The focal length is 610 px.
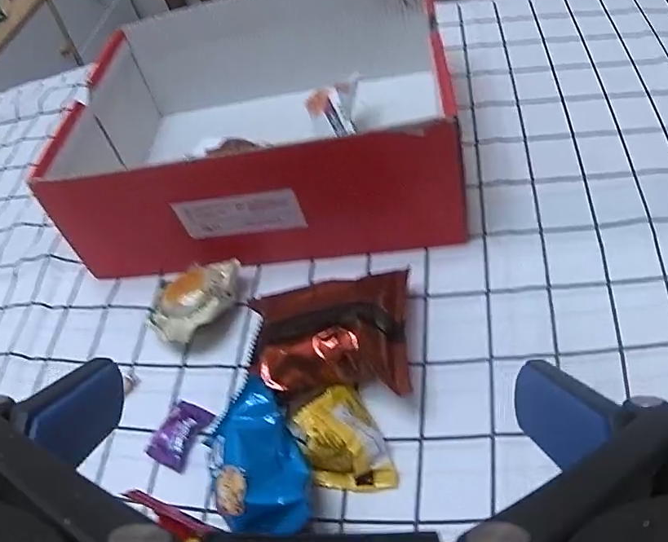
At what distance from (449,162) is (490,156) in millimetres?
119

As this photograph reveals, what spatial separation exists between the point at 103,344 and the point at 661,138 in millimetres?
435

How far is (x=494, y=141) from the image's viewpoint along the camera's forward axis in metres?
0.442

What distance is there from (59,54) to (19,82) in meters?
0.143

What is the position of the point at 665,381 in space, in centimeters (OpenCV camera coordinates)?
(18.1, 6.3, 29.4)

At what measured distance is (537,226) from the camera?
383 mm

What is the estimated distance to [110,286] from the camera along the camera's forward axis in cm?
43.5

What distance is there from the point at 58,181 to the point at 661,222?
39.1cm

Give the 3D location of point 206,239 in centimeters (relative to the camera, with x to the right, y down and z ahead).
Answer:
(-8.3, -2.0, 39.3)

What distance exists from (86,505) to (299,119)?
47.3 centimetres

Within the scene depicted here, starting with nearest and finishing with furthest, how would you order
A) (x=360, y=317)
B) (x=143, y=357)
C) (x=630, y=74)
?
(x=360, y=317) → (x=143, y=357) → (x=630, y=74)

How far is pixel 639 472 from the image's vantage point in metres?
0.072

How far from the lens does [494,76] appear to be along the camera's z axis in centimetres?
49.3

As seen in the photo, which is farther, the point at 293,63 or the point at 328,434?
the point at 293,63

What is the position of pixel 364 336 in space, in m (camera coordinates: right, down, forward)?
(0.015, 0.033, 0.308)

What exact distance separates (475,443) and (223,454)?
12.8 centimetres

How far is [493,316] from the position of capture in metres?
0.349

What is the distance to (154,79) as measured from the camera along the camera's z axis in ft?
1.726

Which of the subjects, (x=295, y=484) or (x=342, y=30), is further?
(x=342, y=30)

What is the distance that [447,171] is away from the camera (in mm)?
334

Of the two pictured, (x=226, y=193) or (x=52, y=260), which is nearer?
(x=226, y=193)

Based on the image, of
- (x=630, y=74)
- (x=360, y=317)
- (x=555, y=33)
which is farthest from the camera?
(x=555, y=33)

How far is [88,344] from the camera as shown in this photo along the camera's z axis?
1.328 feet
